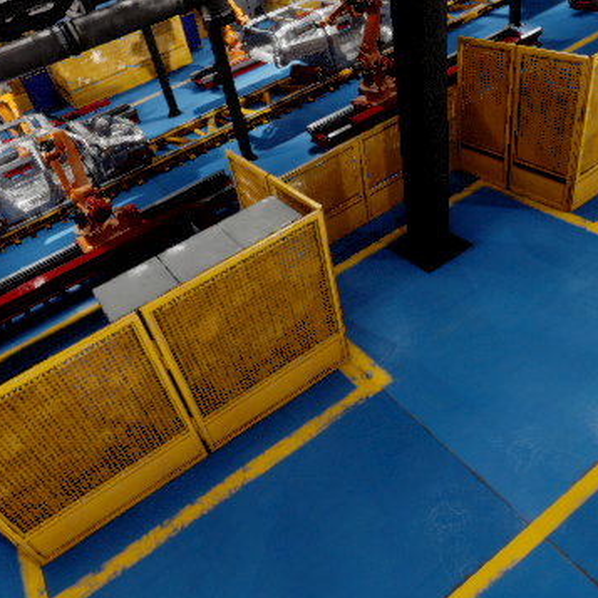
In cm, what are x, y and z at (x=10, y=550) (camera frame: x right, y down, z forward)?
(-307, 263, 565)

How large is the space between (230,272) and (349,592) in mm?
2960

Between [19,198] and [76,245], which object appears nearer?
[76,245]

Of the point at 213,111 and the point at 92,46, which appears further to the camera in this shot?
the point at 213,111

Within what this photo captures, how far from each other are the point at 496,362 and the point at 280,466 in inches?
106

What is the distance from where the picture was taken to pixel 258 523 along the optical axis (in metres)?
5.47

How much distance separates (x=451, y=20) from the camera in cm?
1398

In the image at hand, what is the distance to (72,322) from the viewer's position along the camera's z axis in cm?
815

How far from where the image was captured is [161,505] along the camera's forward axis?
18.9 feet

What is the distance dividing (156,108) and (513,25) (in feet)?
30.1

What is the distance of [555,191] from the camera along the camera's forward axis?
7.98 meters

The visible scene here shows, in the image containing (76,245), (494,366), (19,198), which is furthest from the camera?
(19,198)

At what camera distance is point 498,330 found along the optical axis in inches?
264

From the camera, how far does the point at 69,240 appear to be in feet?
32.6

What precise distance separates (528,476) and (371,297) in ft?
9.48

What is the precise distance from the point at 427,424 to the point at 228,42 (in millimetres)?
11872

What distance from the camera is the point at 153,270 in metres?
5.06

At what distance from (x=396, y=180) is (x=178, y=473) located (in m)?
5.45

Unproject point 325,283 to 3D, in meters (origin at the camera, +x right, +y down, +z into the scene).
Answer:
(0.27, -0.19, 6.13)

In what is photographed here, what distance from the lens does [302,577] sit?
16.6ft

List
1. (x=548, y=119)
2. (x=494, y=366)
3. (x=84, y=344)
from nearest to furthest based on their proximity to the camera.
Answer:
(x=84, y=344)
(x=494, y=366)
(x=548, y=119)

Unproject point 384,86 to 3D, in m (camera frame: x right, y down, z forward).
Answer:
(1.66, -4.27, 10.54)

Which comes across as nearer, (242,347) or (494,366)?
(242,347)
